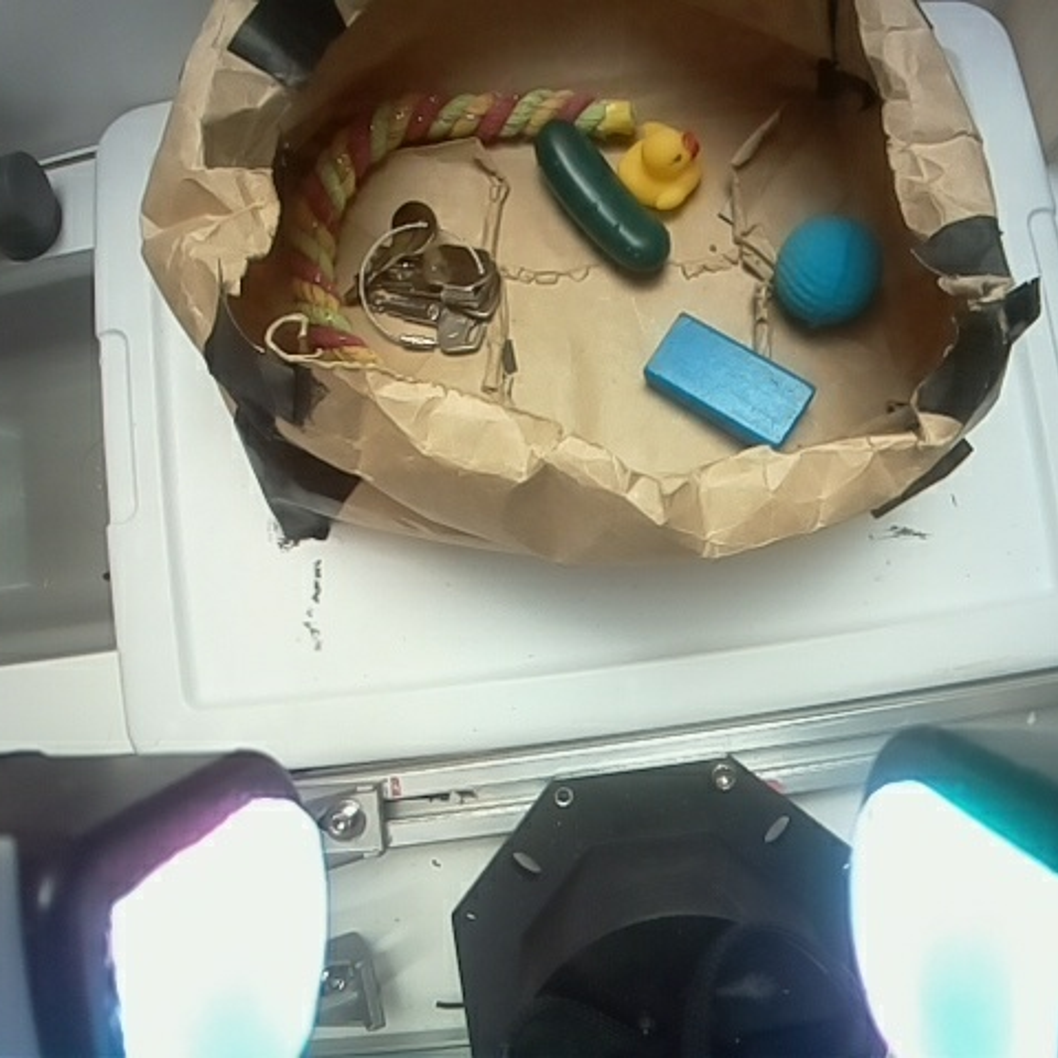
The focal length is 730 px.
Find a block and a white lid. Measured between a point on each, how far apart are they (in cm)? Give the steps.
Block: at (728, 380), depth ≈ 27.6 cm
White lid: at (558, 640), depth ≈ 28.3 cm
Offset across the image ≈ 11.9 cm
Depth offset = 28.3 − 27.6 = 0.7 cm
Straight-line distance = √(offset across the image² + depth offset²) = √(11.9² + 0.7²) = 11.9 cm
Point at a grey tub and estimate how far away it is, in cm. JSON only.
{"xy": [5, 510], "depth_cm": 29.2}
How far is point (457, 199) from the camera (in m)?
0.299
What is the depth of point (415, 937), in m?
0.273
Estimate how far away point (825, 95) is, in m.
0.288
